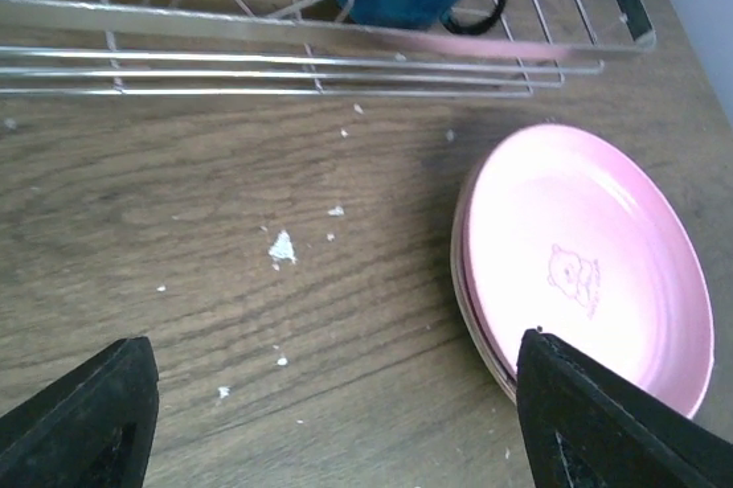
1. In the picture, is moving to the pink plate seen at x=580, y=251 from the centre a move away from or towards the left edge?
away from
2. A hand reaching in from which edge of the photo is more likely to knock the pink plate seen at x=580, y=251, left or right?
right
